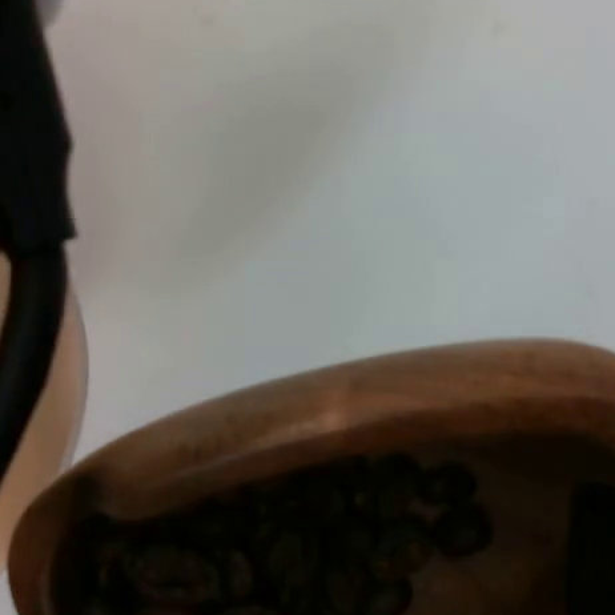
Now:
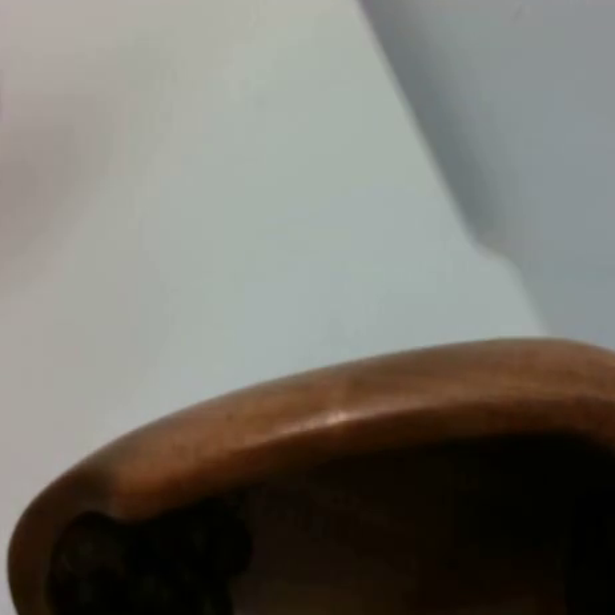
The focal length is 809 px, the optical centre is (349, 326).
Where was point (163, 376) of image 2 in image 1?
[381, 336]
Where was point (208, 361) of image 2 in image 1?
[427, 320]
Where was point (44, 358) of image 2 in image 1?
[269, 323]
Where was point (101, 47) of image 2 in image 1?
[315, 7]
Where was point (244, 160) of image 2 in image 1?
[463, 108]
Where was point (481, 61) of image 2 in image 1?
out of view
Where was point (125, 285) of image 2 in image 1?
[343, 248]
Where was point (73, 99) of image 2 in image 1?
[289, 65]
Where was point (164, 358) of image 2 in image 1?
[382, 319]
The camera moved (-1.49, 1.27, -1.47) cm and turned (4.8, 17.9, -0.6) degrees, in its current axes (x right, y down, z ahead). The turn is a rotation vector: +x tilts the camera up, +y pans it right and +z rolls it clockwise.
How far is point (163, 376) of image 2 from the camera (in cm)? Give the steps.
In image 1: (381, 336)
Lens distortion: small
With the camera's turn undone = (381, 336) rotated by (-4.8, -17.9, 0.6) degrees = (121, 405)
Shift in x = 121 - 163 = -42 px
Pixels from centre = 121 - 349 = -228 px
Depth = (focal length * move right - pixels from centre * move ahead) / shift = (809 * (-1.49) - (-228) * (-1.47)) / (-42) = (-1205.41 - 335.16) / (-42) = -1540.57 / (-42) = 36.7 cm
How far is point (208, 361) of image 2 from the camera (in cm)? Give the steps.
In image 1: (427, 320)
Lens distortion: small
With the camera's turn undone = (427, 320) rotated by (-4.8, -17.9, 0.6) degrees = (171, 388)
Shift in x = 171 - 208 = -37 px
Pixels from centre = 171 - 349 = -178 px
Depth = (focal length * move right - pixels from centre * move ahead) / shift = (809 * (-1.49) - (-178) * (-1.47)) / (-37) = (-1205.41 - 261.66) / (-37) = -1467.07 / (-37) = 39.7 cm
